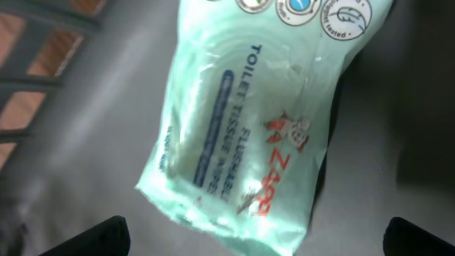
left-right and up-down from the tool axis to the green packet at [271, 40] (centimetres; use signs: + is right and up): (1, 6)
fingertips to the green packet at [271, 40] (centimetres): 7
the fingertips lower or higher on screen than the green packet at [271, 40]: lower
